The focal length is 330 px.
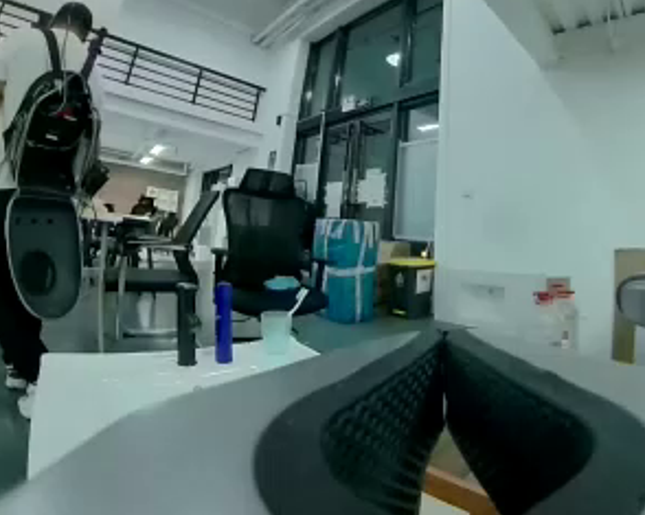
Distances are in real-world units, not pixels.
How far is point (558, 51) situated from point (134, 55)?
6.382m

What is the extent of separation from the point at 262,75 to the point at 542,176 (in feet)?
19.876

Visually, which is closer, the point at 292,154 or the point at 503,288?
the point at 503,288

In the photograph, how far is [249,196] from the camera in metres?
2.047

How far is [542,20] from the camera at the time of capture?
1.687 meters

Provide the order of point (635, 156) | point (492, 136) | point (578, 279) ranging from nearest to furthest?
point (635, 156) < point (578, 279) < point (492, 136)

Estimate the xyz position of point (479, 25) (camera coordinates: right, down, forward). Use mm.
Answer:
(1490, -2368, 2554)

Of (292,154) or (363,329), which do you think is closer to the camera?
(363,329)

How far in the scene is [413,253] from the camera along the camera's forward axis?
12.091 feet

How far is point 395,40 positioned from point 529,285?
387.6 cm

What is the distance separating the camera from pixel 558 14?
163.3cm

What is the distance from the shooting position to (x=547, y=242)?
87.80 inches

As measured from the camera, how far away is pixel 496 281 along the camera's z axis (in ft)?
8.183

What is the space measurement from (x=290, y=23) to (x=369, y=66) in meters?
2.124

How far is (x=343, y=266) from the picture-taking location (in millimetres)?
2841

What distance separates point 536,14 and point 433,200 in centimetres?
226.6

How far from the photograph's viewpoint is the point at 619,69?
1547 millimetres

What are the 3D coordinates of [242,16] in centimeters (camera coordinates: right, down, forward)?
(-187.3, -450.7, 558.7)

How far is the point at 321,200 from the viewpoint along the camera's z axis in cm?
516.5

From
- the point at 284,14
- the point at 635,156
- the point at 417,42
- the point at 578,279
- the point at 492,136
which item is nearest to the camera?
the point at 635,156

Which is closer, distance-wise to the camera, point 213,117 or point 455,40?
point 455,40

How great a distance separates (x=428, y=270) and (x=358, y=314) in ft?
2.485

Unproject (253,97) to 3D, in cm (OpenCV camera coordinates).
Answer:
(-153.5, -311.2, 636.8)
